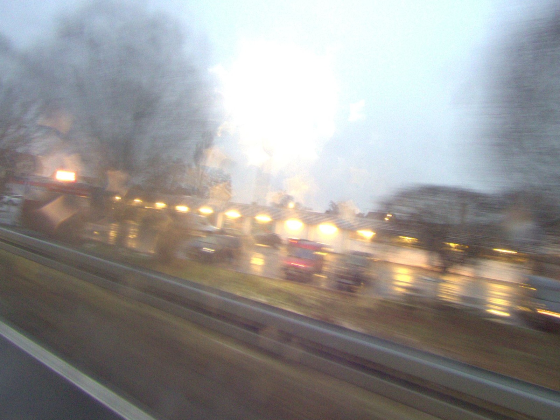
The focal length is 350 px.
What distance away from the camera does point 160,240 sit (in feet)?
58.2

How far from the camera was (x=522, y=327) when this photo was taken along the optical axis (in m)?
12.1

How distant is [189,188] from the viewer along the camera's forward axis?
10.5m

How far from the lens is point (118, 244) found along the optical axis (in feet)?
33.3

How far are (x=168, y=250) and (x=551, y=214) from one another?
16.5 metres

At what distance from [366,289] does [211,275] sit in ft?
23.9

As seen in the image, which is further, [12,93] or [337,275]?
[12,93]

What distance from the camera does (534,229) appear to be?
4.48 meters

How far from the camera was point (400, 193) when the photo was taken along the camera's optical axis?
1394 centimetres

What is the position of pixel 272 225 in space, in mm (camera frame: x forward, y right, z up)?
(48445, -925, -2088)

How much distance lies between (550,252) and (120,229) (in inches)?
392

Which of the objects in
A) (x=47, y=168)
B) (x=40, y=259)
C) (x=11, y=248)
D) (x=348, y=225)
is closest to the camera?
(x=40, y=259)

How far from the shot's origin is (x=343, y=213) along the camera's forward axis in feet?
142

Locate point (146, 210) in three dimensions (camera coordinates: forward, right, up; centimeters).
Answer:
(1050, -391, -3)

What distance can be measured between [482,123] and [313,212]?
43711mm

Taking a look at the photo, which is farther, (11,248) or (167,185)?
(167,185)

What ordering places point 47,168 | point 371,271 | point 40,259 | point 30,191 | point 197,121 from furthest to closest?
point 30,191 > point 47,168 > point 371,271 > point 197,121 > point 40,259

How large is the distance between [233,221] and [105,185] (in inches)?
1672

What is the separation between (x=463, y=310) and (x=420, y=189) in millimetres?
5529

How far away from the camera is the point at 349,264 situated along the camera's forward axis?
15.4 meters

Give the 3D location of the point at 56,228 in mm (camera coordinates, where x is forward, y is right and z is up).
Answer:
(20610, -12692, -1025)

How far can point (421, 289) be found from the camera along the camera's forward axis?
53.6 feet

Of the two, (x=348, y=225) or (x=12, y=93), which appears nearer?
(x=12, y=93)
